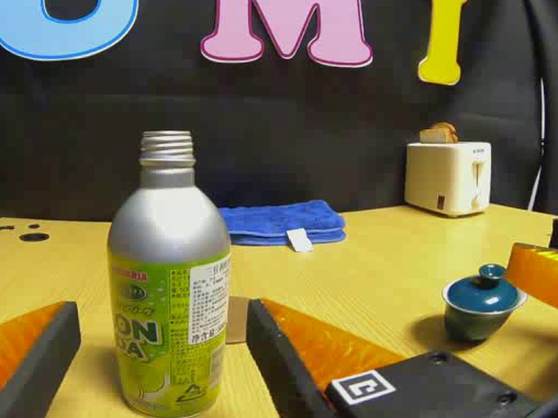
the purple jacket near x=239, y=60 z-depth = can't see any purple jacket
camera range to the spot at pixel x=38, y=375 = 0.078 metres
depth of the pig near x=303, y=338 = can't see any pig
wooden table (x, y) = x=397, y=277
silver bottle position in the image = x=169, y=293
